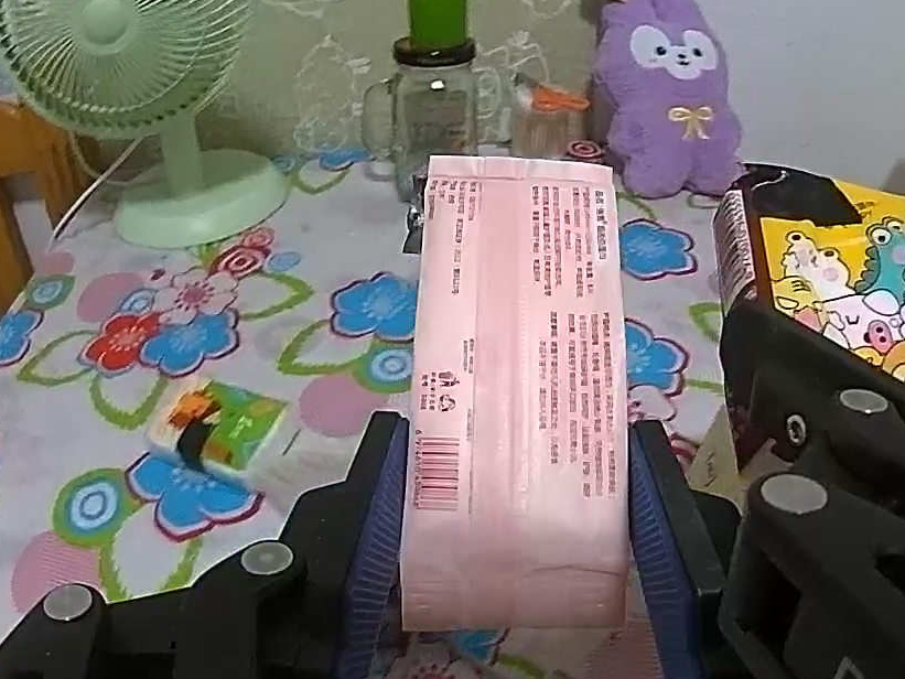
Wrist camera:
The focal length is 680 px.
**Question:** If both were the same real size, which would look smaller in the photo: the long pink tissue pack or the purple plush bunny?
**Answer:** the purple plush bunny

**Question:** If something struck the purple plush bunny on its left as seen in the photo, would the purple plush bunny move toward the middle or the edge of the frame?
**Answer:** the edge

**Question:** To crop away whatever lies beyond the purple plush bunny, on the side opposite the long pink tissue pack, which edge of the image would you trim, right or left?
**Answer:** right

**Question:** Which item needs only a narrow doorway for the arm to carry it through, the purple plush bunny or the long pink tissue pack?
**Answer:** the long pink tissue pack

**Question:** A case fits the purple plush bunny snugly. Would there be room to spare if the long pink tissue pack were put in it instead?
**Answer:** yes

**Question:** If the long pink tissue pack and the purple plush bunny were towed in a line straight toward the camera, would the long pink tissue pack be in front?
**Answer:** yes

